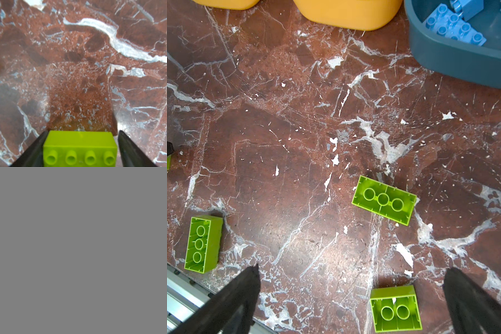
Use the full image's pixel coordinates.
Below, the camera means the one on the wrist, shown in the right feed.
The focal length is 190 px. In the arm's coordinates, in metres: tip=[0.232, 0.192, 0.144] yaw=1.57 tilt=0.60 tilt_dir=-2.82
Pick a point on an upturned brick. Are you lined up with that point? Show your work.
Upturned brick: at (395, 309)
Where the gripper would land if lowered straight down: (370, 225)
Error right in the picture ≈ 0.026 m
Error up in the picture ≈ -0.077 m
Picture right, in the arm's axes = (cos(yaw), sin(yaw)) = (cos(1.57), sin(1.57)) = (0.001, 1.000)
Picture up, in the arm's axes = (-sin(yaw), cos(yaw)) = (-1.000, 0.001)
Move = error right · picture right + error up · picture up = 0.026 · (0.001, 1.000) + (-0.077) · (-1.000, 0.001) = (0.077, 0.026) m
Target = tip + move = (0.232, 0.192) + (0.077, 0.026) = (0.309, 0.218) m
Distance to move = √(0.077² + 0.026²) = 0.081 m
Lined up (within 0.02 m)? 0.081 ≥ 0.02, so no
